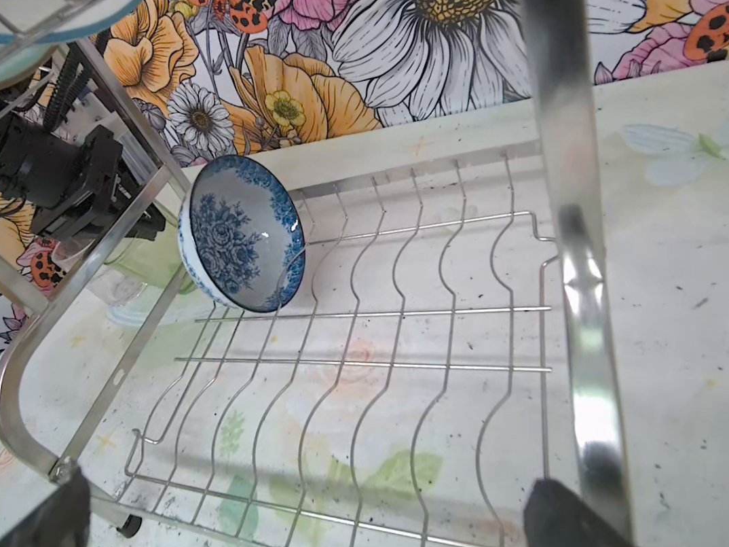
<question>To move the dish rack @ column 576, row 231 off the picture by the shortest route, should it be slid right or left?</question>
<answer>right</answer>
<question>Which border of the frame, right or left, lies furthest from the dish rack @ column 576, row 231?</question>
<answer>left</answer>
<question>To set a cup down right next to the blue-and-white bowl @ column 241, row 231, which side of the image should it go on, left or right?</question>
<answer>left</answer>
